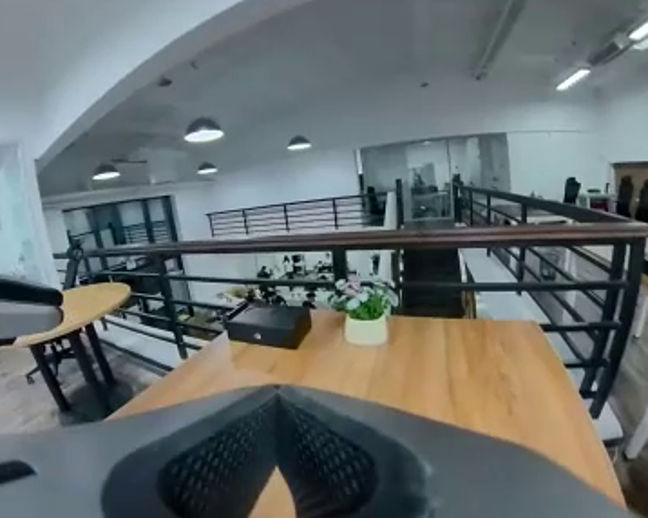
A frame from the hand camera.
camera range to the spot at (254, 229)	756 centimeters.
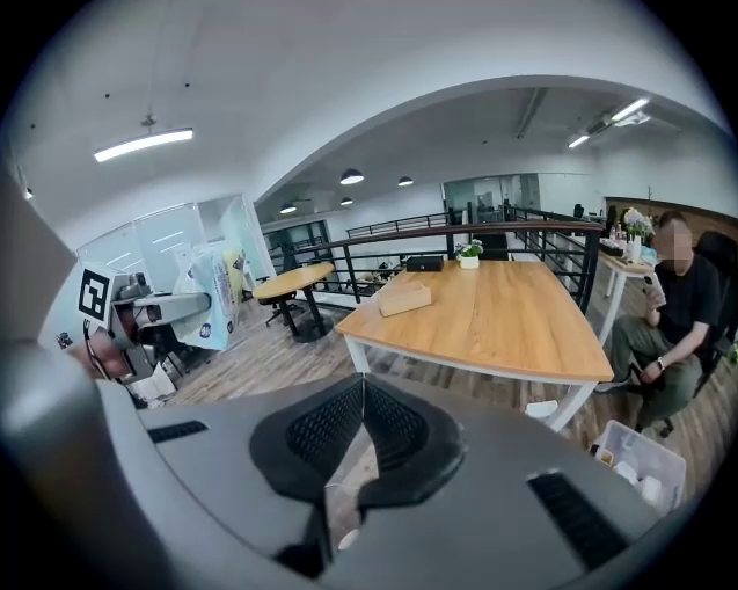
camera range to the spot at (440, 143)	427 centimeters.
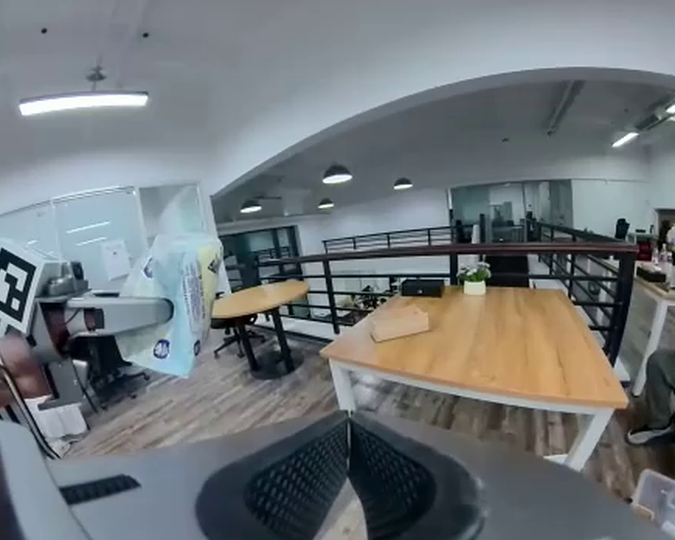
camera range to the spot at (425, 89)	147 centimeters.
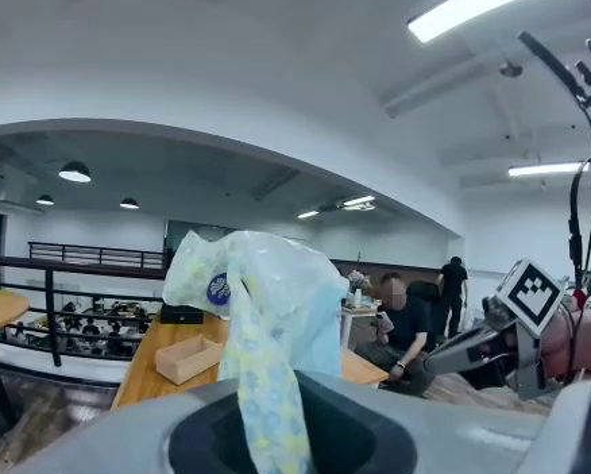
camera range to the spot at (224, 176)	579 centimeters.
